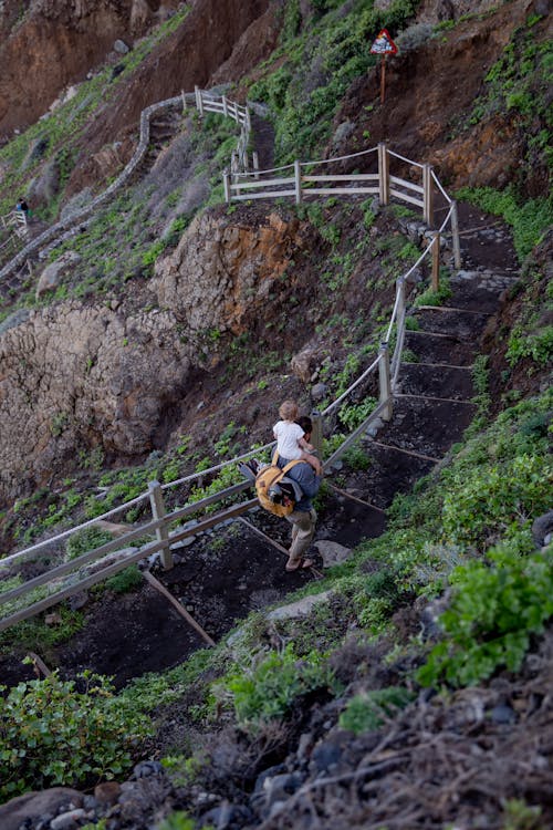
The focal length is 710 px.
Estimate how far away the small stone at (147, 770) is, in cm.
440.2
